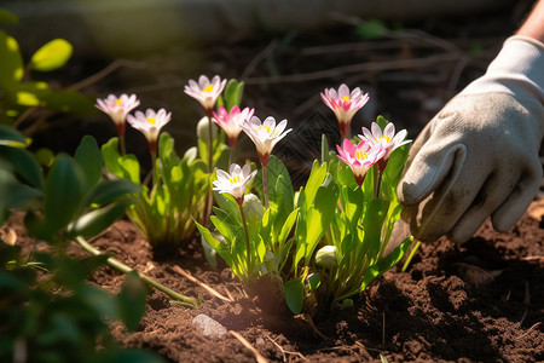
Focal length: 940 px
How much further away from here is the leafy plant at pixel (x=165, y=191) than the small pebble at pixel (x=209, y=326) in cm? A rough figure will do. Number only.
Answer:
9
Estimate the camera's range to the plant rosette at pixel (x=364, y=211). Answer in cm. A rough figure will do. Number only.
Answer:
61
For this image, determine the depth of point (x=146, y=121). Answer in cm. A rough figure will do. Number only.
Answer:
66
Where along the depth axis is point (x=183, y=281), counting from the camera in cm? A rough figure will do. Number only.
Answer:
65
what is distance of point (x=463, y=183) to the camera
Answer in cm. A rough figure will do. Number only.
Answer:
66
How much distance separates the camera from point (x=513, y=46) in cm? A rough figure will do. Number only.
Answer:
72
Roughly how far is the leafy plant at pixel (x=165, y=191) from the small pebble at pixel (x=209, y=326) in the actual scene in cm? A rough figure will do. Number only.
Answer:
13
